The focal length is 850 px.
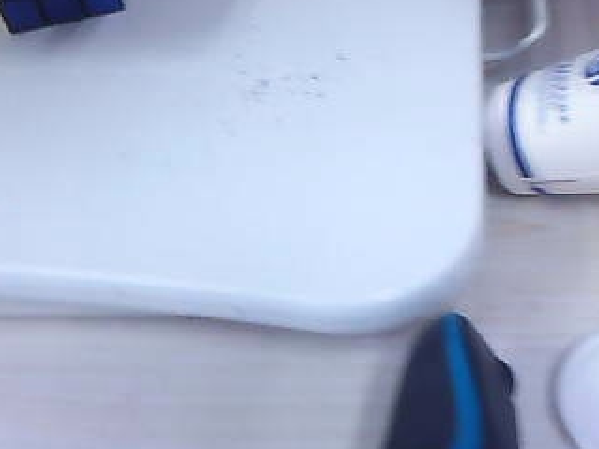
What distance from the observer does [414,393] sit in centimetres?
27.6

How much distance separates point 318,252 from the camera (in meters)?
0.314

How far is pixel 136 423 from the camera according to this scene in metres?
0.346

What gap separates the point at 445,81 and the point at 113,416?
195mm

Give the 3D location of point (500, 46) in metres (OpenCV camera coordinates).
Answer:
(0.113, -0.101, 0.469)

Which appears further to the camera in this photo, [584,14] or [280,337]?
[584,14]

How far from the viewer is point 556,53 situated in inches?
18.25

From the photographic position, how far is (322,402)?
33.8cm

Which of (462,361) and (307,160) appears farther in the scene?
(307,160)

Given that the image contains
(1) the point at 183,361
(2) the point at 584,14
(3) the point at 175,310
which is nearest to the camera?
(3) the point at 175,310

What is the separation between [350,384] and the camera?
341mm

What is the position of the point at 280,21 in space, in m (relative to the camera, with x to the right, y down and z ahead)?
(-0.009, -0.100, 0.422)

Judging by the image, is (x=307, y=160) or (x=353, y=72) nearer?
(x=307, y=160)

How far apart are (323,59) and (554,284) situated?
0.482 ft

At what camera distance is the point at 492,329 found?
1.141 feet

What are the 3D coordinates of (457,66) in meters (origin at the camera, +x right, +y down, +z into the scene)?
(0.070, -0.071, 0.375)

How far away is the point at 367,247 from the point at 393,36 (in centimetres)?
13.2

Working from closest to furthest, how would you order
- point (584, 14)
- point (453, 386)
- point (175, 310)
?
point (453, 386), point (175, 310), point (584, 14)

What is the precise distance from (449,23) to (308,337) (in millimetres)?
162

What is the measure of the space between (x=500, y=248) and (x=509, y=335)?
4.7cm

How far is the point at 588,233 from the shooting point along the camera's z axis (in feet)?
1.230

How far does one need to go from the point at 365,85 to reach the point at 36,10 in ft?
0.575

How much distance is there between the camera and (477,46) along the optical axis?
384 millimetres
